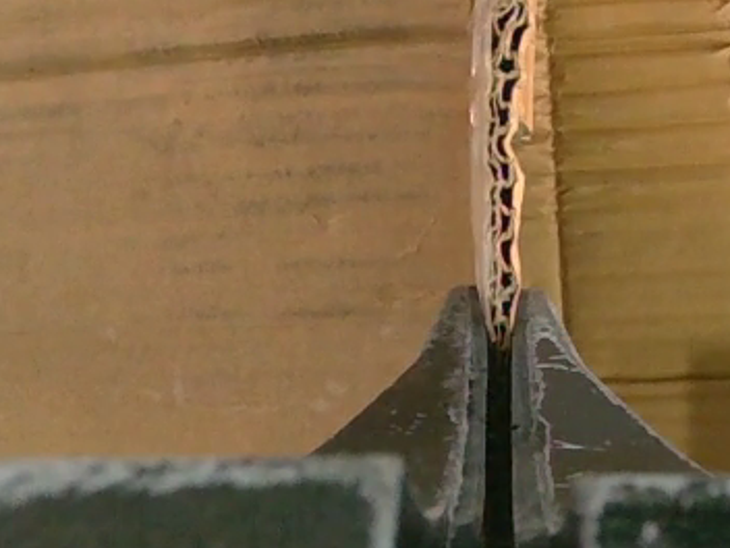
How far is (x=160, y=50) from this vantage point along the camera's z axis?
0.674 ft

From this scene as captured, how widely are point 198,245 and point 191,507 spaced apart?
0.172 meters

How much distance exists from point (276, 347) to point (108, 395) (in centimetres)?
4.0

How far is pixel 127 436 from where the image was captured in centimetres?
21.1

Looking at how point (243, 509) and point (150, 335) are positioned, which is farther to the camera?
point (150, 335)

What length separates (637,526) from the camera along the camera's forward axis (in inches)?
1.30

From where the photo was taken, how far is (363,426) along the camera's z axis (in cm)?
9.1

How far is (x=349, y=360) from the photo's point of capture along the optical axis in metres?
0.196

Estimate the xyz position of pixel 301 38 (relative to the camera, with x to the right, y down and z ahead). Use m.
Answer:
(-0.013, -0.051, 0.196)

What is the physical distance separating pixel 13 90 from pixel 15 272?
41mm

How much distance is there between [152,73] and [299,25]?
0.116 ft

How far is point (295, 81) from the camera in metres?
0.197

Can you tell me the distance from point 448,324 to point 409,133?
7.6cm

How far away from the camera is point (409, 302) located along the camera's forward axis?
0.627 ft

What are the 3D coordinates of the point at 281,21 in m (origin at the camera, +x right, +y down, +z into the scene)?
(-0.018, -0.055, 0.197)

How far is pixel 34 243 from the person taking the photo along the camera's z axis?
21.5cm

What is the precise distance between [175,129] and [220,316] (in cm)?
4.3

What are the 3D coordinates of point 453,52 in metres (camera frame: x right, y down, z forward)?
(0.019, -0.046, 0.184)

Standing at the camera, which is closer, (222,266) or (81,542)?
(81,542)

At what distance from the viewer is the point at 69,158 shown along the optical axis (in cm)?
21.2
